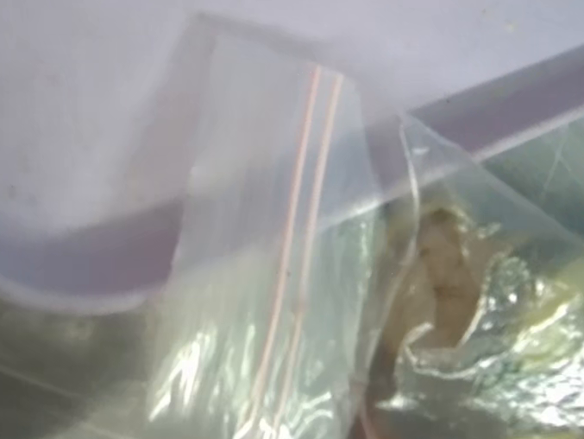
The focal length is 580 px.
which of the surface at [568, 325] and the surface at [43, 86] does the camera see from farther away
Reply in plain English.
As for the surface at [568, 325] and the surface at [43, 86], the farther away is the surface at [568, 325].
Tell me the distance from the viewpoint to the surface at [5, 122]. Reply in plain English.
In camera coordinates, the surface at [5, 122] has a depth of 8.1 centimetres.
Tell me if the surface at [71, 170] is farther away than the surface at [447, 203].
No.
Could you tell me how far apart the surface at [568, 325] and the surface at [482, 250] really are? Reply in plain English.
The distance separating the surface at [568, 325] and the surface at [482, 250] is roughly 2.6 centimetres.
The surface at [482, 250] is how far from the camera? Reply in plain English.
The camera sees the surface at [482, 250] at a depth of 13.3 centimetres.
depth from camera for the surface at [524, 369]
Reply in plain English.
The distance from the camera to the surface at [524, 369] is 13.8 centimetres.
